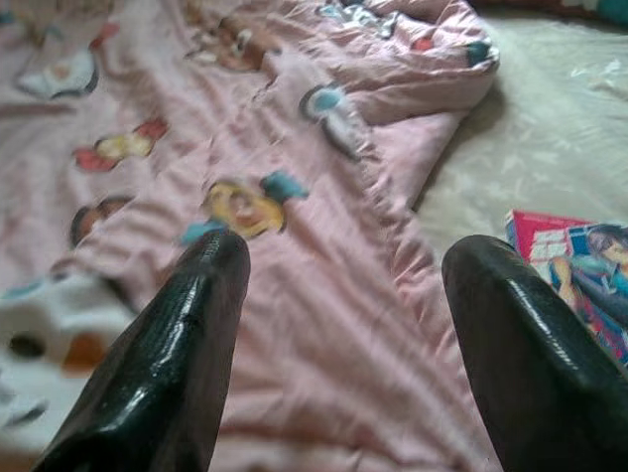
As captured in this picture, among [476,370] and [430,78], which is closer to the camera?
[476,370]

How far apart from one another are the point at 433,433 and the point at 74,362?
20.3 cm

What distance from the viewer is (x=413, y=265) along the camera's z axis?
12.07 inches

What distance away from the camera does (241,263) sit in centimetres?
9.9

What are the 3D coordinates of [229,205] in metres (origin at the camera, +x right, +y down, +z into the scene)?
(-0.067, -0.024, 0.316)

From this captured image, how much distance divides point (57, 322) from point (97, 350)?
0.101 ft

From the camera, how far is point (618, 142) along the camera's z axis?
48.0 centimetres

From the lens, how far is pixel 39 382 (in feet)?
0.686

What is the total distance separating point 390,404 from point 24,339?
0.700 ft

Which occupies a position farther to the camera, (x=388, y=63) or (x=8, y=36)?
(x=8, y=36)

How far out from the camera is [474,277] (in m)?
0.085

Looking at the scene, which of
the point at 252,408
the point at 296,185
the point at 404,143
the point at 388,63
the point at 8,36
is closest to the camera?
the point at 252,408

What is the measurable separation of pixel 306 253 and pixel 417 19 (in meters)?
0.637

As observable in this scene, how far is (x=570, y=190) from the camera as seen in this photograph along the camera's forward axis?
41.4cm

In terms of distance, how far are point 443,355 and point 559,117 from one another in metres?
0.427

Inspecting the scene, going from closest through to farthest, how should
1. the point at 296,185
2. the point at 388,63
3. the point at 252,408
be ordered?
the point at 252,408, the point at 296,185, the point at 388,63

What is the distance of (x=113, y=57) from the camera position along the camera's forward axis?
554 mm

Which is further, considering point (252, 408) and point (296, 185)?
point (296, 185)

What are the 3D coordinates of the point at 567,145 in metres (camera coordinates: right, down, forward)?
(0.307, -0.109, 0.474)

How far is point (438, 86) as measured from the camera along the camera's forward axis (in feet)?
1.566

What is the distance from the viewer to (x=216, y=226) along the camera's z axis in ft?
0.963

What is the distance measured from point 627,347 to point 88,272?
36.6 cm

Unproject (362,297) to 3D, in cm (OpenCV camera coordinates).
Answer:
(3.3, 4.2, 27.2)
